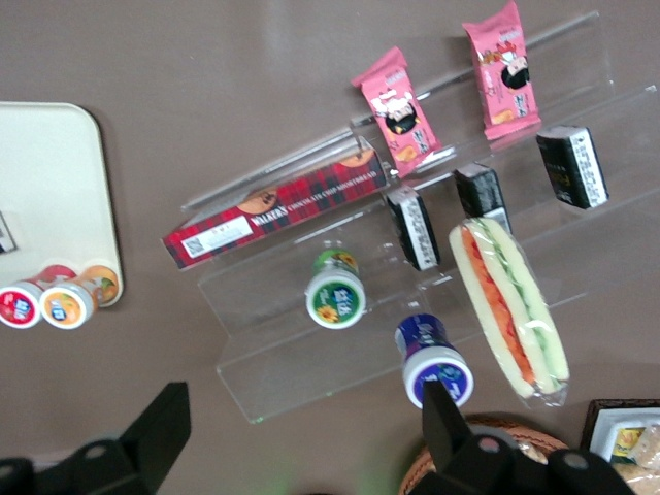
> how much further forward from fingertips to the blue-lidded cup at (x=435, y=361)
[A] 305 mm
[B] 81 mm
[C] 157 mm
[C] 157 mm
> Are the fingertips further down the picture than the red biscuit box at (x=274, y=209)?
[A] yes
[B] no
[A] yes
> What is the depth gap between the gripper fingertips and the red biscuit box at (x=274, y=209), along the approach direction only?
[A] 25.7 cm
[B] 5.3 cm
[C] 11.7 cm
[A] 25.7 cm
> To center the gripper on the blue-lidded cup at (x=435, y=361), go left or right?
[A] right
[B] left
[A] right
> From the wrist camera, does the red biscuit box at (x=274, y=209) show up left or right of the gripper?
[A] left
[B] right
[A] left
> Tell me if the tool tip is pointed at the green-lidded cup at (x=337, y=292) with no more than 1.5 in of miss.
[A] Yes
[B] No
[A] Yes
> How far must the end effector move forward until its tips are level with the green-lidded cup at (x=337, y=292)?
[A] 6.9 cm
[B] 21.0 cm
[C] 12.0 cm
[B] 21.0 cm
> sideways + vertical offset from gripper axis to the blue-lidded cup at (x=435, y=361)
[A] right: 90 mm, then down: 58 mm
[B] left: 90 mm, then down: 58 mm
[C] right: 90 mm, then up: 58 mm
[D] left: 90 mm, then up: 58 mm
[A] right: 90 mm, then down: 58 mm
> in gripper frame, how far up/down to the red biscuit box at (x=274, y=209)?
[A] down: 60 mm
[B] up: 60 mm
[B] up: 60 mm
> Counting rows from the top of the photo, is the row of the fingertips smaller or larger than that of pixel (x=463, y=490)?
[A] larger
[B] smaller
[B] smaller
